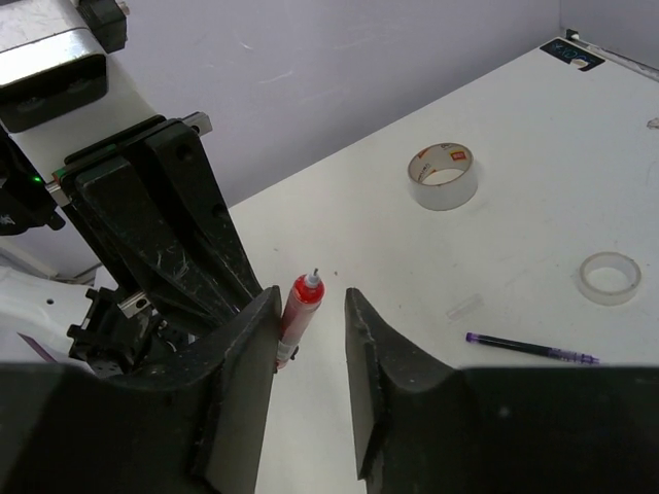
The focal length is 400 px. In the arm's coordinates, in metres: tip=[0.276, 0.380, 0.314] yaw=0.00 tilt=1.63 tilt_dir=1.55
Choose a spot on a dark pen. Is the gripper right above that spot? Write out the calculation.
Dark pen: pixel (557, 354)
Where the gripper would land: (441, 483)
Error right in the image ~ 0.125 m
Error up in the image ~ 0.093 m
Image right, in the arm's axes = (cos(yaw), sin(yaw)) = (cos(0.00), sin(0.00)) = (1.000, 0.000)
Image up, in the arm's axes = (-sin(yaw), cos(yaw)) = (0.000, 1.000)
Move = error right * image right + error up * image up = 0.125 * (1.000, 0.000) + 0.093 * (0.000, 1.000) = (0.125, 0.093) m
Goal = tip + move = (0.276, 0.380) + (0.125, 0.093) = (0.401, 0.473) m
Length of the move = sqrt(0.125**2 + 0.093**2) = 0.156 m
Lined up (within 0.02 m)? 0.156 >= 0.02, so no
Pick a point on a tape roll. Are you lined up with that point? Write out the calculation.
Tape roll: pixel (445, 196)
Where the gripper would land: (441, 483)
Error right in the image ~ 0.068 m
Error up in the image ~ 0.310 m
Image right, in the arm's axes = (cos(yaw), sin(yaw)) = (cos(0.00), sin(0.00)) = (1.000, 0.000)
Image up, in the arm's axes = (-sin(yaw), cos(yaw)) = (0.000, 1.000)
Move = error right * image right + error up * image up = 0.068 * (1.000, 0.000) + 0.310 * (0.000, 1.000) = (0.068, 0.310) m
Goal = tip + move = (0.276, 0.380) + (0.068, 0.310) = (0.344, 0.690) m
Length of the move = sqrt(0.068**2 + 0.310**2) = 0.317 m
Lined up (within 0.02 m)? 0.317 >= 0.02, so no
